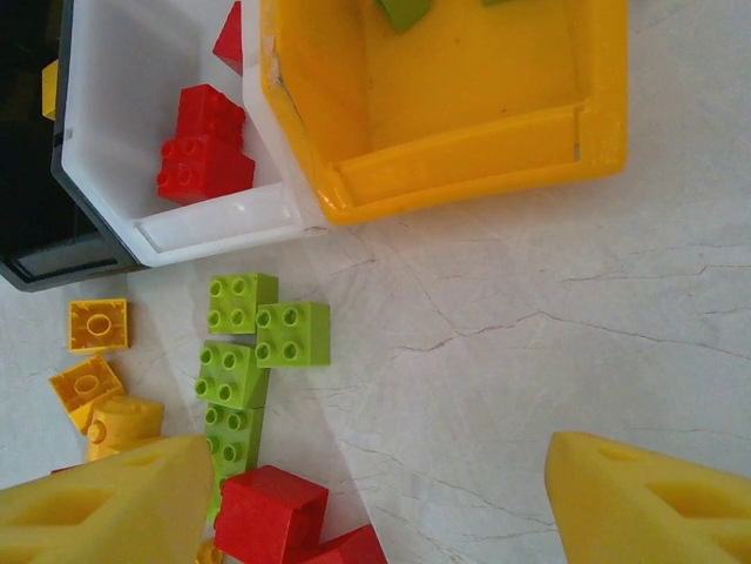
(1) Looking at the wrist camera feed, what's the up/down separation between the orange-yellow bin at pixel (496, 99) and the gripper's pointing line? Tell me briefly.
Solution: Roughly 5.5 centimetres up.
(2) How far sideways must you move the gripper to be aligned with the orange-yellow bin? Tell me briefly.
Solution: Probably 5.6 centimetres right.
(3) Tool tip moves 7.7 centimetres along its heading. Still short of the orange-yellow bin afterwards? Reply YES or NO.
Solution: YES
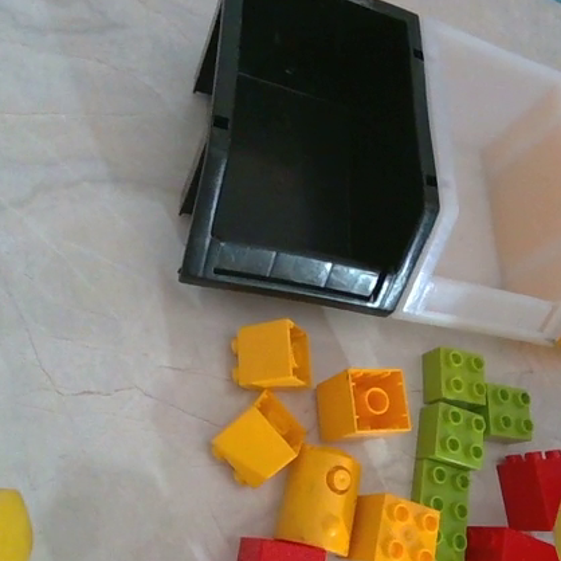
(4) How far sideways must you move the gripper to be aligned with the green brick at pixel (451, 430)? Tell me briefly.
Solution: Probably 9.2 centimetres right.
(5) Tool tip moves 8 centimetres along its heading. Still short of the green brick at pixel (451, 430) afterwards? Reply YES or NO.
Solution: YES
